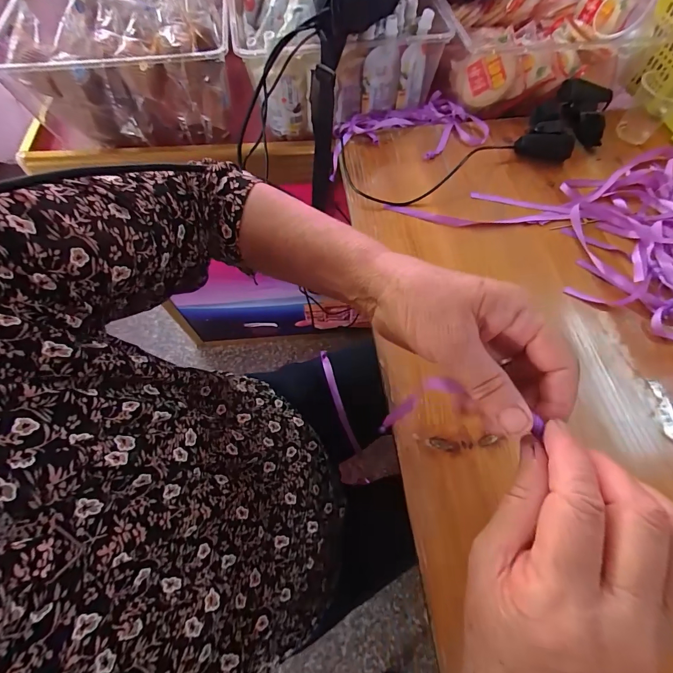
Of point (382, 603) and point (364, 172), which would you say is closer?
point (364, 172)

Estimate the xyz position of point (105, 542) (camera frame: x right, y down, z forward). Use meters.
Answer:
(-0.126, 0.111, 0.207)

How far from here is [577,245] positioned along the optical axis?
43.1 centimetres

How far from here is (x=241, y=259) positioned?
0.990 ft

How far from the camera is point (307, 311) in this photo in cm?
105.9

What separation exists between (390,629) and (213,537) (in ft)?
2.83

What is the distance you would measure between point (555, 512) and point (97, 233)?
0.28m

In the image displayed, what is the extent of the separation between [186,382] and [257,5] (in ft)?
2.11

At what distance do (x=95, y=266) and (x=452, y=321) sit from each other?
0.21 metres

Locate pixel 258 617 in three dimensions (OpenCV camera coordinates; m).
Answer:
(-0.062, 0.225, 0.304)

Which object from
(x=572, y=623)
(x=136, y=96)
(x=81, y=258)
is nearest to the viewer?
(x=572, y=623)

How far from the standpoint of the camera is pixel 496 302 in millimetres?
185

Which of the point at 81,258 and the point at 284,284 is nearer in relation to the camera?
the point at 81,258

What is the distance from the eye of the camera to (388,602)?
92.5 cm

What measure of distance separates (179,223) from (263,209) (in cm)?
6.4

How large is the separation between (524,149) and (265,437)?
0.52 metres

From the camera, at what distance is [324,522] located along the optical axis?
1.331 feet

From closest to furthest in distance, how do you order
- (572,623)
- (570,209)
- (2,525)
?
(572,623), (2,525), (570,209)

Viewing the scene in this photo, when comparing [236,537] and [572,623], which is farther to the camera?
[236,537]

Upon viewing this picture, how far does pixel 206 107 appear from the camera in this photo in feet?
1.79

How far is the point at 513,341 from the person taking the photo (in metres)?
0.20

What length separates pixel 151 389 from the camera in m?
0.29

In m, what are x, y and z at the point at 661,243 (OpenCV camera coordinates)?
(0.387, -0.112, 0.418)
